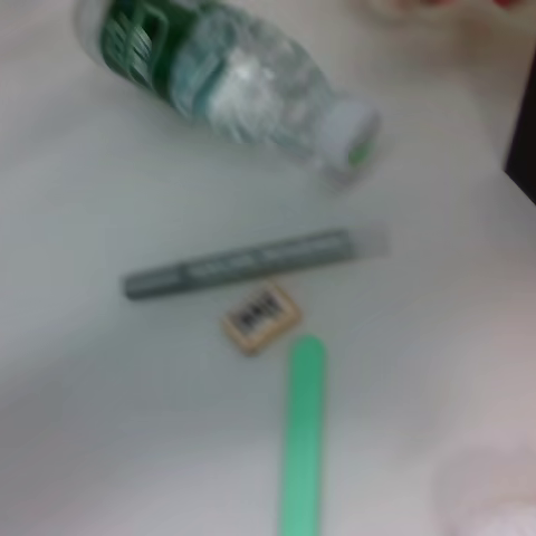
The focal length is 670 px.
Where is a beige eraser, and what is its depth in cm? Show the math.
Pixel: (268, 313)
Opposite edges: (233, 339), (290, 297)
Span in pixels = √((290 - 233)² + (339 - 297)²) = 71 px
Actual span ≈ 3.3 cm
Distance = focal length × actual span / span in pixels = 670 × 3.3 / 71 = 31.1 cm
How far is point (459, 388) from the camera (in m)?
0.288
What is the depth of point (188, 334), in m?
0.327
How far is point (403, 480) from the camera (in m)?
0.278
